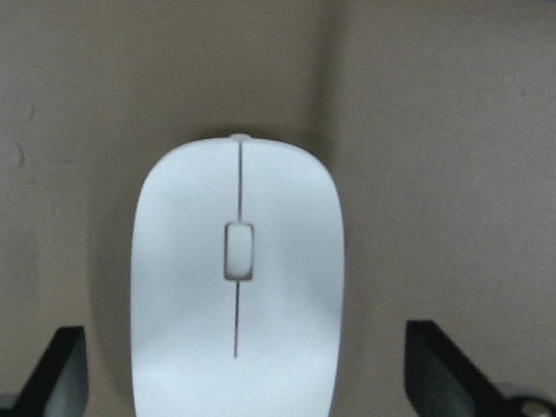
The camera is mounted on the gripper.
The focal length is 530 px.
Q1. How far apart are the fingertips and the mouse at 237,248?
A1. around 37mm

